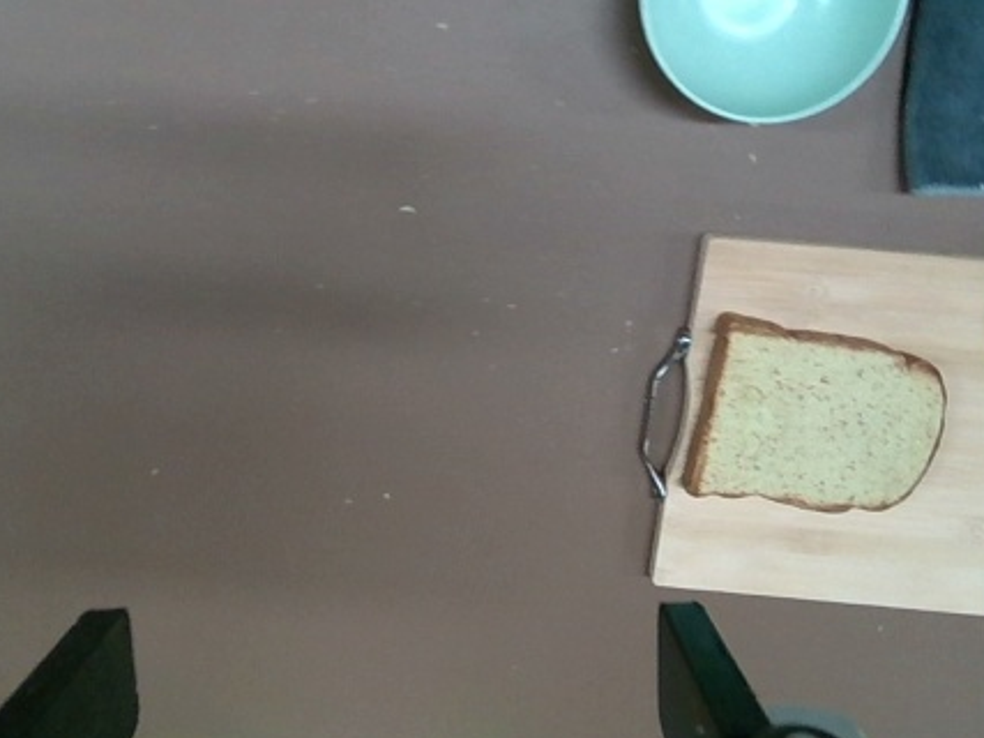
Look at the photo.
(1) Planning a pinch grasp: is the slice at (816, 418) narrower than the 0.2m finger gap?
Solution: yes
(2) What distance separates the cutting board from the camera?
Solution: 0.575m
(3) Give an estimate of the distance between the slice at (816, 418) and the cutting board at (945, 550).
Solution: 0.140m
